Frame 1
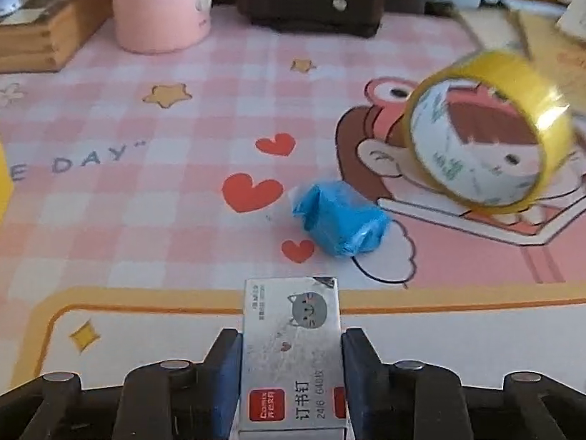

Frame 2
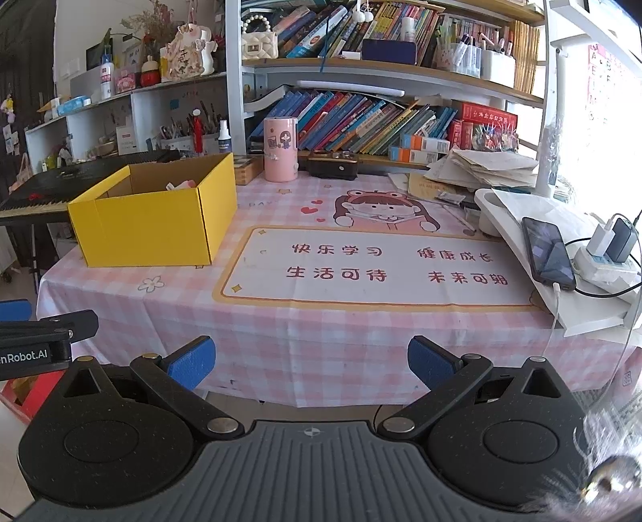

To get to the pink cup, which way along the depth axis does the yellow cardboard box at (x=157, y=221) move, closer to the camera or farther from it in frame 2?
farther
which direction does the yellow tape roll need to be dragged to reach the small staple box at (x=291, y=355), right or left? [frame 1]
left
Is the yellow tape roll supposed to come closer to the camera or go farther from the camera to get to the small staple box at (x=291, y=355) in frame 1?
closer
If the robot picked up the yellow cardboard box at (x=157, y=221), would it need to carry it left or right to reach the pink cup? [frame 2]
right
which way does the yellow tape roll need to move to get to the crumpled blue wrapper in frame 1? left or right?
left
